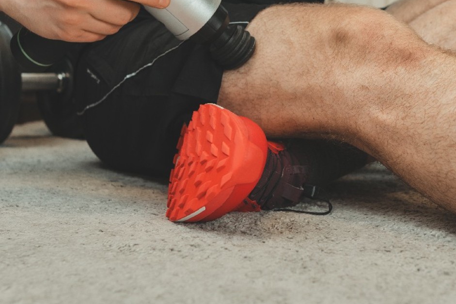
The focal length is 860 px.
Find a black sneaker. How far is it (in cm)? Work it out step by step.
Location: (247, 168)
Edges: (172, 170), (364, 163)
Apparent span = √((364 − 172)² + (170 − 163)²) = 192 px
Actual span ≈ 19.5 cm
Depth = focal length × actual span / apparent span = 860 × 19.5 / 192 = 87.3 cm
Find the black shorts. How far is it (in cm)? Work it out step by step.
Location: (145, 91)
Edges: (94, 152), (225, 4)
Apparent span = √((225 − 94)² + (152 − 4)²) = 198 px
Actual span ≈ 23.1 cm
Depth = focal length × actual span / apparent span = 860 × 23.1 / 198 = 100.3 cm
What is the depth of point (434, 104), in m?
0.836
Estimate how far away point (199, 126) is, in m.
0.881
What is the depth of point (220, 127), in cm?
85.8
